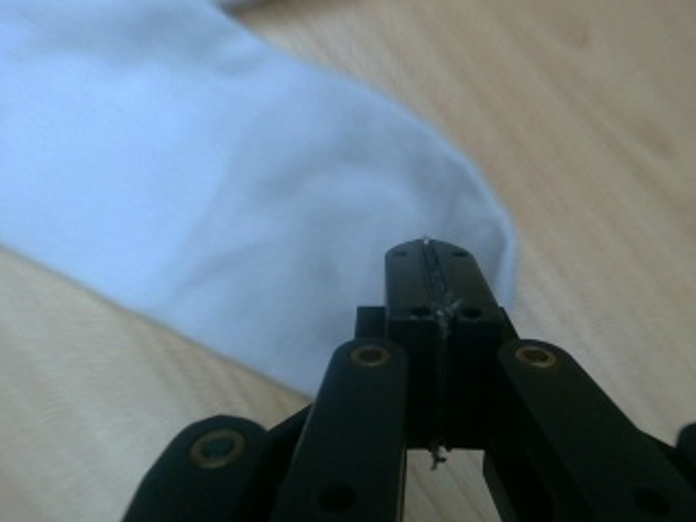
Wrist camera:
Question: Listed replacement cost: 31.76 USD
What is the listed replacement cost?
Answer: 31.76 USD

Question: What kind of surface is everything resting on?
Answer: A light wood-grain surface.

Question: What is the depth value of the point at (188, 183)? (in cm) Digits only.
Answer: 13.1

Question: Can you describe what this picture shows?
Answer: A black gripper with its jaws closed is in front of a pale blue piece of fabric lying on a light wood-grain surface.

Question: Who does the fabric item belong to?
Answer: The photo can't tell me that.

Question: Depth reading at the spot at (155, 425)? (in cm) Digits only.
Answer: 12.1

